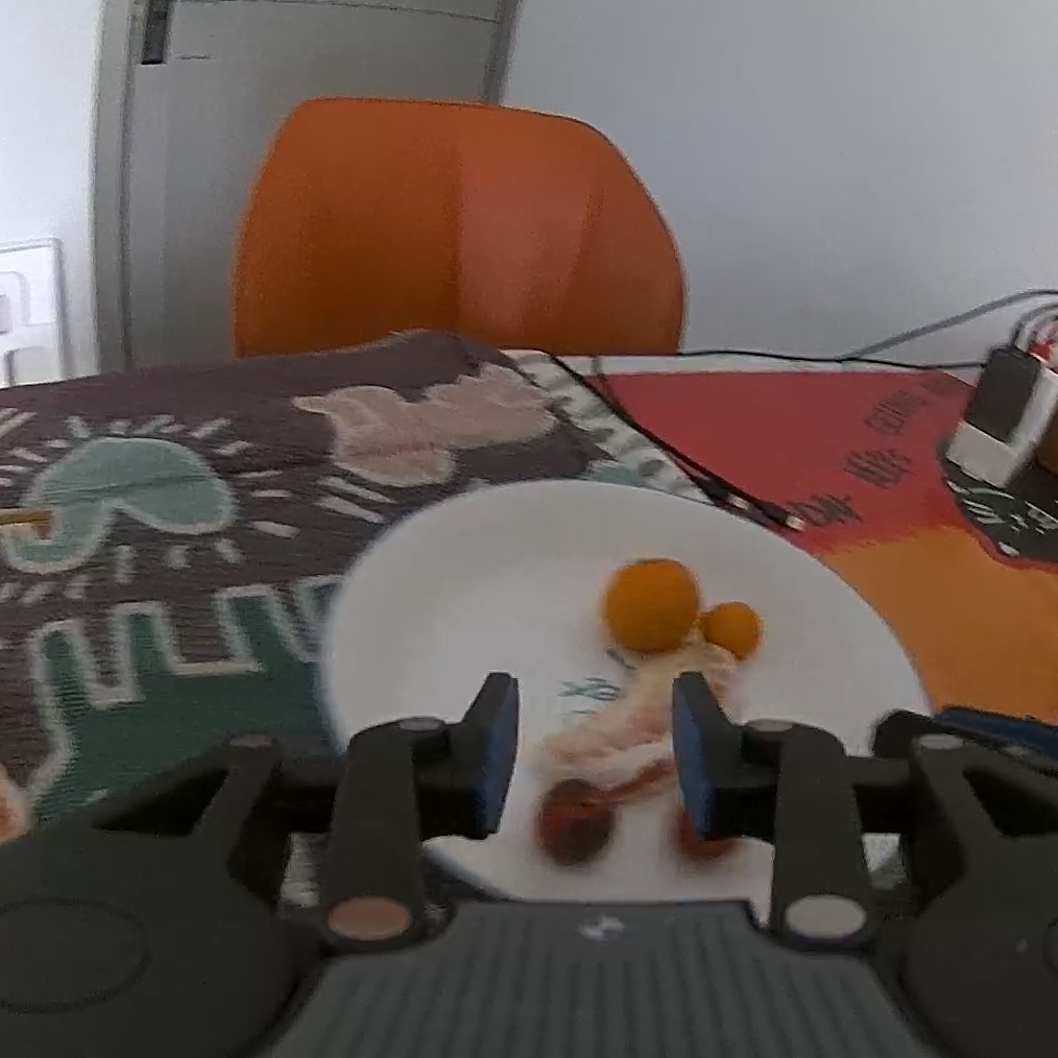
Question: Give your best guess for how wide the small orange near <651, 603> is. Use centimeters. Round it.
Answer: 4 cm

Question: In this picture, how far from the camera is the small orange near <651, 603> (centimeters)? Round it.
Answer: 29 cm

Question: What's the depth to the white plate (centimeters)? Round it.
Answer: 30 cm

